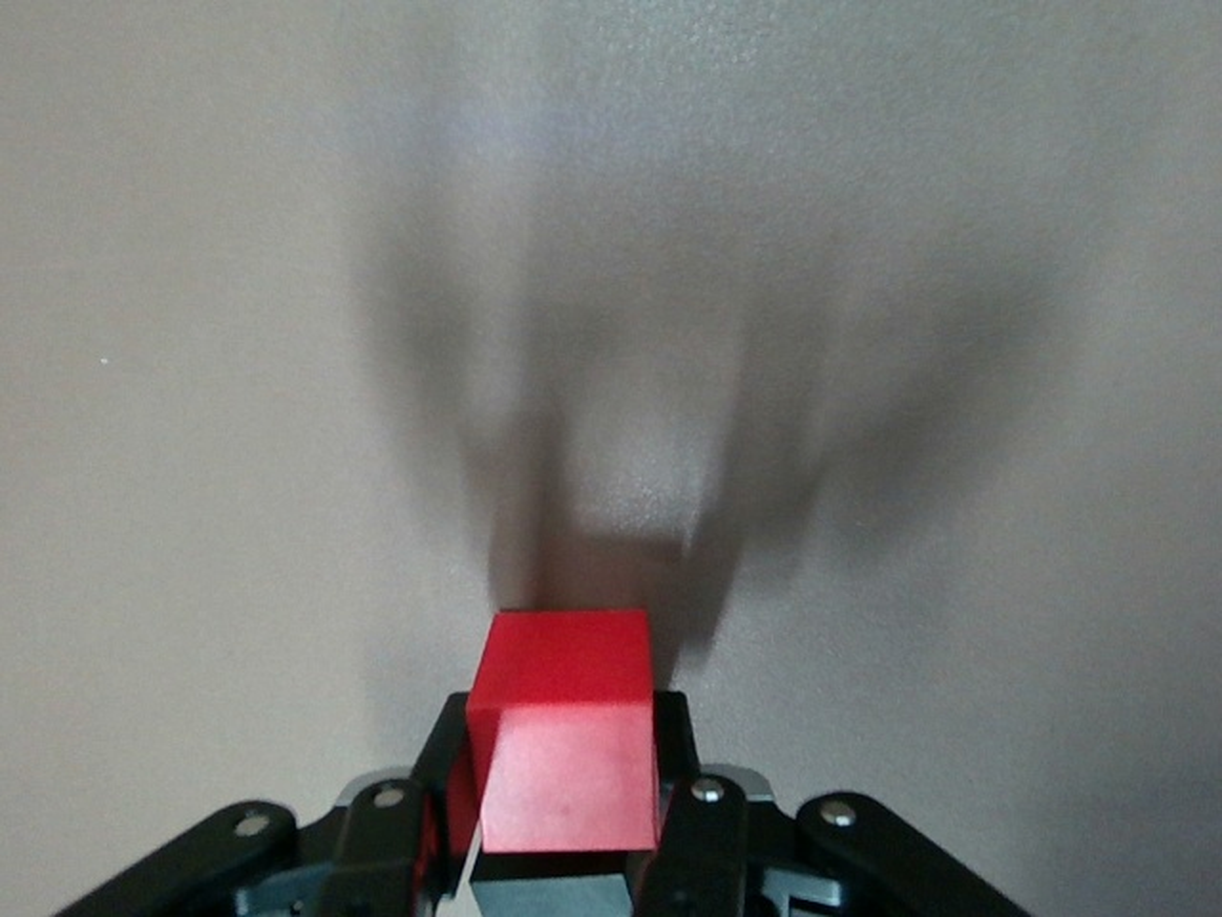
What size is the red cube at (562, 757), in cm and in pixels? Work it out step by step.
True span ≈ 4.7 cm
Edges: (557, 612), (566, 850)
Span in pixels = sqrt((566 - 557)^2 + (850 - 612)^2) = 238 px
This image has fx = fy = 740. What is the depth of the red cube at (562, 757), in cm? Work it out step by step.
Depth = focal length * true span / span in pixels = 740 * 4.7 / 238 = 14.6 cm
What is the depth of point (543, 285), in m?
0.144
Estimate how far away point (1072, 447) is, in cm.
14.4
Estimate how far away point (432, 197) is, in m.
0.140
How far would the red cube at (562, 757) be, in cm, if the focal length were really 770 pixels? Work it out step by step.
Depth = focal length * true span / span in pixels = 770 * 4.7 / 238 = 15.2 cm
